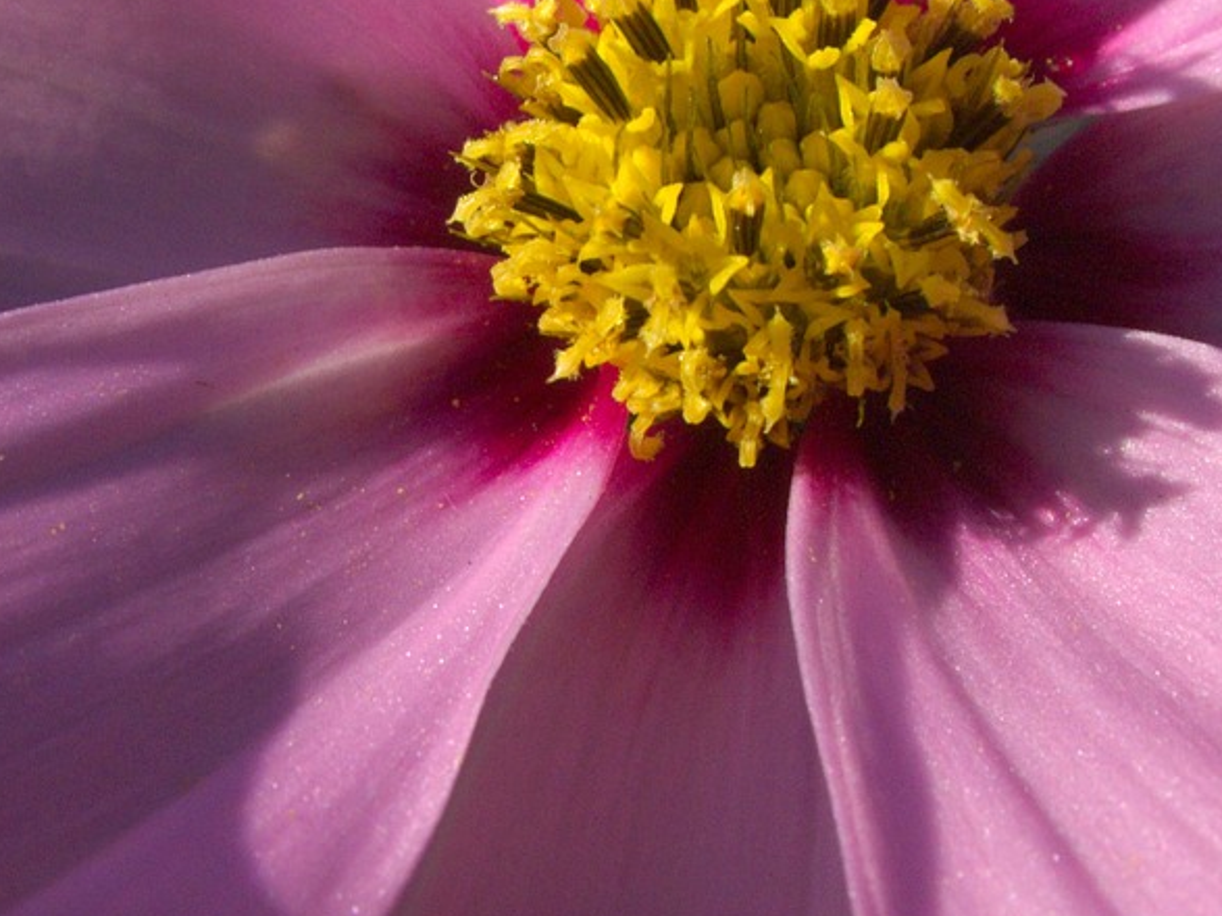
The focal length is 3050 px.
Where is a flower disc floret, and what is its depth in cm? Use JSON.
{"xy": [752, 173], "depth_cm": 7.9}
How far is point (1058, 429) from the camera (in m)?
0.08
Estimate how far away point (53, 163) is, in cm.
7.7
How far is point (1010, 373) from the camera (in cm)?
7.9
